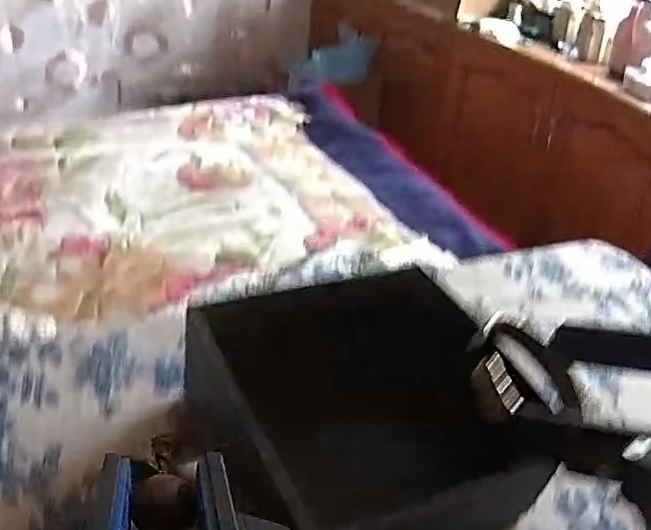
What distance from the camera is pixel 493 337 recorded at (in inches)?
9.01

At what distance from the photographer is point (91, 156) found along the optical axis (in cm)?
115.8

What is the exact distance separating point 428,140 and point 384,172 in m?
0.695

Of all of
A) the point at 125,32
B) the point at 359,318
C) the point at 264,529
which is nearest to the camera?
the point at 264,529

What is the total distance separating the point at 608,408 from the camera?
1.108ft

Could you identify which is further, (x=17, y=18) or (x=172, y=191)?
(x=17, y=18)

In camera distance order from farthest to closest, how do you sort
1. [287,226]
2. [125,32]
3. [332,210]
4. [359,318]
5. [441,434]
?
[125,32] > [332,210] > [287,226] > [359,318] > [441,434]

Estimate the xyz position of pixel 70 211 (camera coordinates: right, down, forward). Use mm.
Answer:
(-424, -95, 972)

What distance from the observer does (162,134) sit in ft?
4.200

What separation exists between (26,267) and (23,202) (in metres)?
0.221

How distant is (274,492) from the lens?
197 mm

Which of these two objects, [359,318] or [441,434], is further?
[359,318]

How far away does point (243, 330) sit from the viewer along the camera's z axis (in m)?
0.278

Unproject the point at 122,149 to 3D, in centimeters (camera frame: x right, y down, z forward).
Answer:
(-40.7, -24.2, 120.3)

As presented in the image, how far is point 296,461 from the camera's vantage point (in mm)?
267

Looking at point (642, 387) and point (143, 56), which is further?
point (143, 56)

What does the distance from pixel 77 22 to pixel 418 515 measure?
2.020 m

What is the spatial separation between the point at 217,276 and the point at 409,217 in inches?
16.62

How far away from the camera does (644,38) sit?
1428 mm

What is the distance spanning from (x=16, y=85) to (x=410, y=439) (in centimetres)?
196.2

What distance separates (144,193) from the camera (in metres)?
1.065

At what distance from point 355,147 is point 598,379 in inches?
41.15

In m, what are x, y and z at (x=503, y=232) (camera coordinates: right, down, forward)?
(0.516, -0.096, 1.723)
